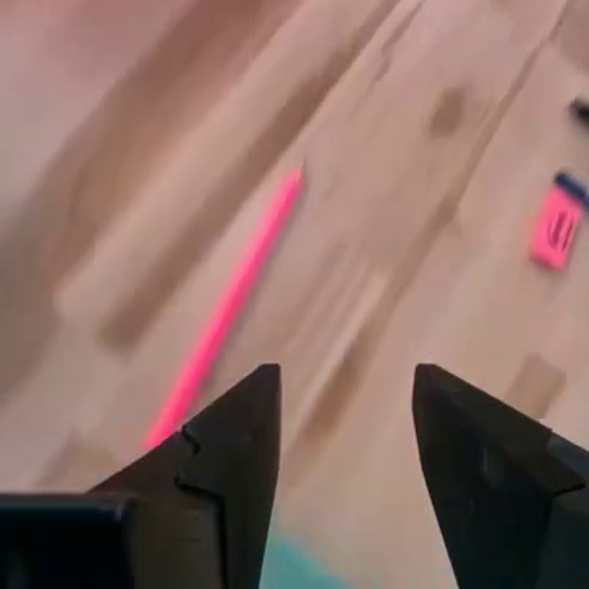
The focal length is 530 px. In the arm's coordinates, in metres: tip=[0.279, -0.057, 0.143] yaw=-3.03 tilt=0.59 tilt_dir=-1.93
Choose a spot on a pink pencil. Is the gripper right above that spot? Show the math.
Pink pencil: pixel (197, 368)
Going straight down, the gripper lands at: (233, 392)
Gap right in the image ≈ -0.018 m
Gap up in the image ≈ 0.011 m
Image right, in the arm's axes = (cos(yaw), sin(yaw)) = (cos(-3.03), sin(-3.03)) = (-0.994, -0.111)
Image up, in the arm's axes = (-sin(yaw), cos(yaw)) = (0.111, -0.994)
Move = gap right × image right + gap up × image up = -0.018 × (-0.994, -0.111) + 0.011 × (0.111, -0.994) = (0.019, -0.009) m
New position = tip + move = (0.279, -0.057) + (0.019, -0.009) = (0.298, -0.066) m
Distance to move = √(0.019² + (-0.009)²) = 0.021 m
Lined up (within 0.02 m)? 0.021 ≥ 0.02, so no
